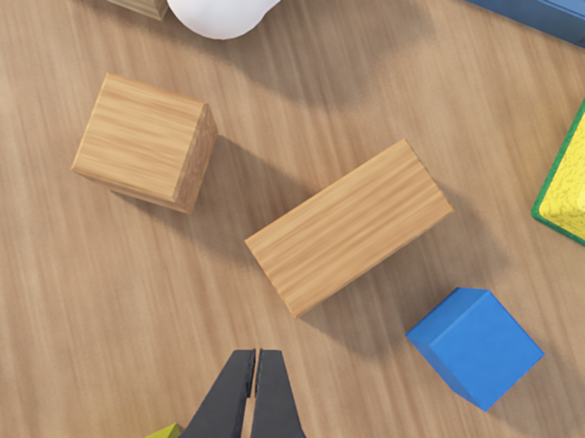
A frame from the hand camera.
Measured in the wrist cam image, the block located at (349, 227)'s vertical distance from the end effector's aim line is 0.02 meters up.
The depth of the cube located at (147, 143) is 0.16 meters.
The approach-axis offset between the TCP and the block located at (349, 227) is 0.06 meters.
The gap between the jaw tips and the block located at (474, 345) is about 0.09 meters.
